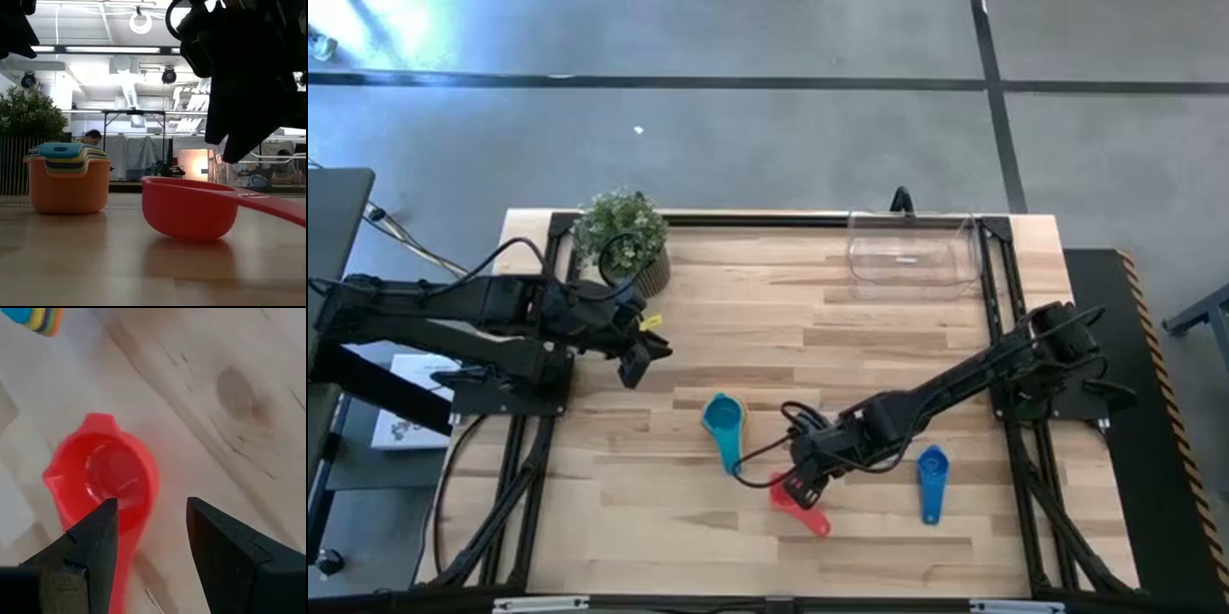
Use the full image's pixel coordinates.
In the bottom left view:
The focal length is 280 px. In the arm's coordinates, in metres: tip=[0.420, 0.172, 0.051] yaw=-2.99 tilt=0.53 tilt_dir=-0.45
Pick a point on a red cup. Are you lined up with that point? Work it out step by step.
Red cup: pixel (104, 481)
Where the gripper would land: (188, 488)
Error right in the picture ≈ -0.044 m
Error up in the picture ≈ 0.004 m
Picture right, in the arm's axes = (cos(yaw), sin(yaw)) = (cos(-2.99), sin(-2.99)) = (-0.989, -0.151)
Picture up, in the arm's axes = (-sin(yaw), cos(yaw)) = (0.151, -0.989)
Move = error right × picture right + error up × picture up = -0.044 × (-0.989, -0.151) + 0.004 × (0.151, -0.989) = (0.044, 0.003) m
Target = tip + move = (0.420, 0.172) + (0.044, 0.003) = (0.464, 0.175) m
Length of the move = √(0.044² + 0.003²) = 0.044 m
Lined up (within 0.02 m)? 0.044 ≥ 0.02, so no
